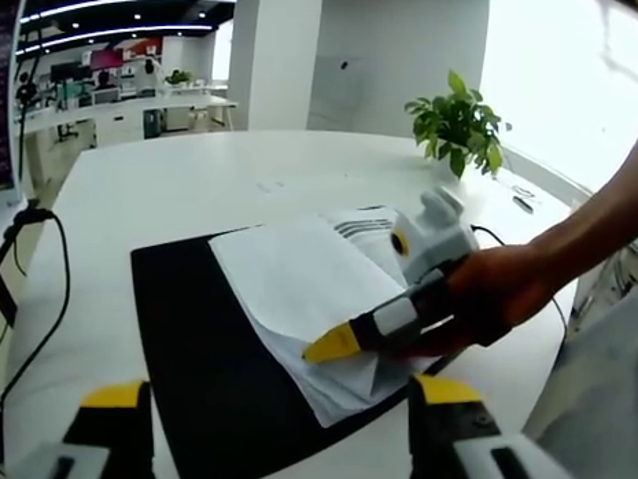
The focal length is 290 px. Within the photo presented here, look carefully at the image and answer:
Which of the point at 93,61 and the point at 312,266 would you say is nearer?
the point at 312,266

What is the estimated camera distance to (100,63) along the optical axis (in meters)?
3.01

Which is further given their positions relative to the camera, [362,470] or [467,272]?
[467,272]

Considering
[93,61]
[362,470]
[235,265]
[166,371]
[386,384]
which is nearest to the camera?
[362,470]

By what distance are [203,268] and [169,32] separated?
7.80m

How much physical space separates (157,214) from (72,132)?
6.07 m

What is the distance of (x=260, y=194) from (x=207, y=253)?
21.6cm

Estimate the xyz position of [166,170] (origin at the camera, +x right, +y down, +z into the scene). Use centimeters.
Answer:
(-35.6, -16.8, 60.4)

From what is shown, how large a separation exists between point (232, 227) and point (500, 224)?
2.192ft

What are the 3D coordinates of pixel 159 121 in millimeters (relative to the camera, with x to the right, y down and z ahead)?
(-2485, -1947, 3857)

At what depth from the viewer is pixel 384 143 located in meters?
1.30

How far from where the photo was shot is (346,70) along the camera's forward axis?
3.06 meters

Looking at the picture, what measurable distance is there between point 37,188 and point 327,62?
3.77 metres

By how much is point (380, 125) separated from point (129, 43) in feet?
21.42

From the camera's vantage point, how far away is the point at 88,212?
40.2 cm

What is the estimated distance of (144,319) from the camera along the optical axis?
24.8 centimetres

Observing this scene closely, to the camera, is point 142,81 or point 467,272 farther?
point 142,81

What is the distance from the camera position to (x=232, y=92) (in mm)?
2801

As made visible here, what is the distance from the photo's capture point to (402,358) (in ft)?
0.83

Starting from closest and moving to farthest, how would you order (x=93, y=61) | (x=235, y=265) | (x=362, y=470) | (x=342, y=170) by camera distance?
(x=362, y=470) < (x=235, y=265) < (x=342, y=170) < (x=93, y=61)

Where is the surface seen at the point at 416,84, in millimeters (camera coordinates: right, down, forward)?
(1024, -1550, 2503)

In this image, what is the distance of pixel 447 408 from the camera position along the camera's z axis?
0.08 meters

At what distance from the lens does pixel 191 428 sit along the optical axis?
0.17m
